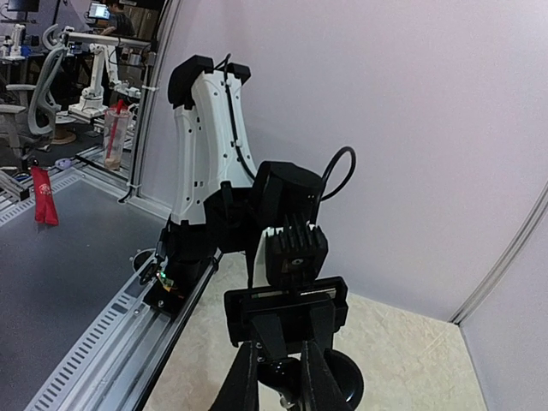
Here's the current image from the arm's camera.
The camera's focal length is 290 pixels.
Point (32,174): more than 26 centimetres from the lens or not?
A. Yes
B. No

A

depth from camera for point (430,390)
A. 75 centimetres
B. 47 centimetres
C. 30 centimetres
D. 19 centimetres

B

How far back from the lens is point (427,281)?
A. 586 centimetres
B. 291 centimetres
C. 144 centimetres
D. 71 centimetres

D

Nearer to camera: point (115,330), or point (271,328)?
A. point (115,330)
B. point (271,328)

B

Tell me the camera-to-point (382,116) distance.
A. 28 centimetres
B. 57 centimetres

B

